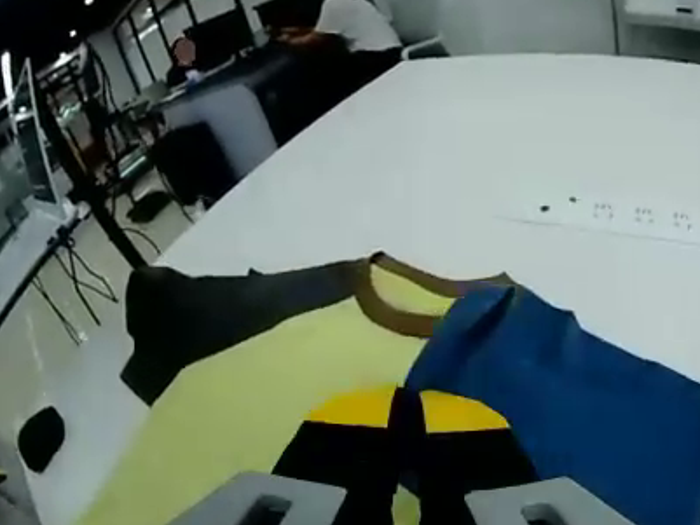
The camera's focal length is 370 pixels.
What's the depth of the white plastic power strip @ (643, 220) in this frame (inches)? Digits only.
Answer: 10.2
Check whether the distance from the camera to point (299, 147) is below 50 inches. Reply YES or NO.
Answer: YES
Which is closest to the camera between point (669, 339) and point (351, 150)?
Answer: point (669, 339)
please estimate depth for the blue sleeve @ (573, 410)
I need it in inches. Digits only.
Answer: 7.1
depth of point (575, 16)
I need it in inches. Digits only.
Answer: 61.8
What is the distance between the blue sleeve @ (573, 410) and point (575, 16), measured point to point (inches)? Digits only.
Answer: 96.1
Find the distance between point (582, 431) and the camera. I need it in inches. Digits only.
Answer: 6.7
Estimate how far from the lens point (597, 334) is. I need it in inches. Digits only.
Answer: 8.4
